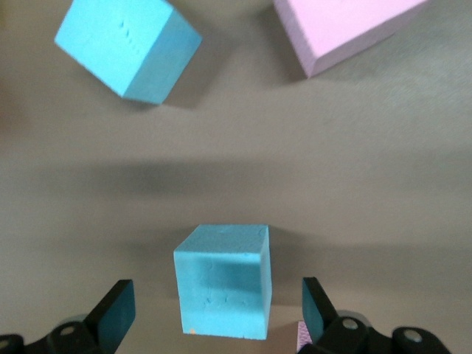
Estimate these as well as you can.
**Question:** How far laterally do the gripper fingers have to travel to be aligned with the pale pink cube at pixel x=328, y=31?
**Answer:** Right: 0.059 metres

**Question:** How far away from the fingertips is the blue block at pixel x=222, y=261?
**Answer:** 0.021 metres

